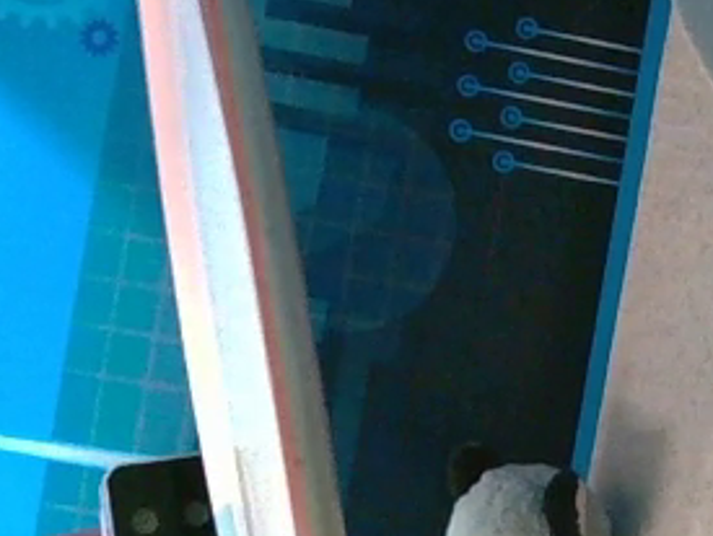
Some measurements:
How much farther off is pixel [156, 356] than pixel [460, 480]?
A) 12.5 cm
B) 79.8 cm
C) 23.2 cm
D) 43.0 cm
Answer:
A
Pixel [563, 332] or pixel [234, 84]: which one is farther away from the camera?
A) pixel [563, 332]
B) pixel [234, 84]
Answer:
A
How far does pixel [385, 58] lie from the point of view of this shot?
A) 120.4 cm
B) 251.2 cm
C) 173.9 cm
D) 83.4 cm
Answer:
D
Pixel [117, 205] is how far from the camera?
A) 150.4 cm
B) 80.9 cm
C) 23.4 cm
D) 43.5 cm
Answer:
B
In three-dimensional space, how far apart are pixel [234, 84] and pixel [359, 488]?
A) 75.1 cm
B) 35.2 cm
C) 160.6 cm
D) 16.5 cm
Answer:
A
Determine the distance from pixel [460, 480] to pixel [117, 205].
A) 16.0 cm
B) 34.8 cm
C) 3.4 cm
D) 7.4 cm
Answer:
B
Estimate the camera's range to pixel [359, 488].
A) 80.7 cm
B) 166.1 cm
C) 39.3 cm
Answer:
A
